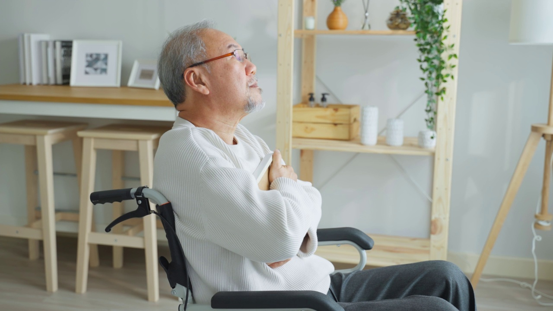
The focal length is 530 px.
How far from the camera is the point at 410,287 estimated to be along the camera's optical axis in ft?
4.75

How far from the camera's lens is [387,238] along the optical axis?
9.04ft

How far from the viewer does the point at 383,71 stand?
8.82 feet

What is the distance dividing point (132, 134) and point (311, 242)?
131 centimetres

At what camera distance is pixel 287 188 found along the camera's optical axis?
1304 millimetres

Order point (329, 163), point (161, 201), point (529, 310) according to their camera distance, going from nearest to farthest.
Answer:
point (161, 201) < point (529, 310) < point (329, 163)

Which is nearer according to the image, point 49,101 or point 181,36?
point 181,36

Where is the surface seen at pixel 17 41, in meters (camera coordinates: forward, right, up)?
(3.10, -1.52, 0.67)

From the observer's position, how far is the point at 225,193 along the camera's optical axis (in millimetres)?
1181

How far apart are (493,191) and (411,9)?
42.2 inches

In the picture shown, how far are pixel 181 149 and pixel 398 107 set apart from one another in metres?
1.68

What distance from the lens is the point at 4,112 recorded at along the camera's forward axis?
254 cm

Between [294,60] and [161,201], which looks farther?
[294,60]

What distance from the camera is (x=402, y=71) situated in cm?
267

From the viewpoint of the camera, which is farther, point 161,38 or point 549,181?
point 161,38

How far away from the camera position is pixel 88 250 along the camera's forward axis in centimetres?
255

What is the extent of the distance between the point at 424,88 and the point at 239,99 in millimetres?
1498

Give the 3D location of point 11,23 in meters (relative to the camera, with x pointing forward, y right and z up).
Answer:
(3.11, -1.57, 0.78)

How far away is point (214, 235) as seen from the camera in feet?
3.99

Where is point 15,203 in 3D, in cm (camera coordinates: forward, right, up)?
(330, -164, -30)

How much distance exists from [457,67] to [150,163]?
1.41m

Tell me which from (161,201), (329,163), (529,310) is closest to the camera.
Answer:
(161,201)

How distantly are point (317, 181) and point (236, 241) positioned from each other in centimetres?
174
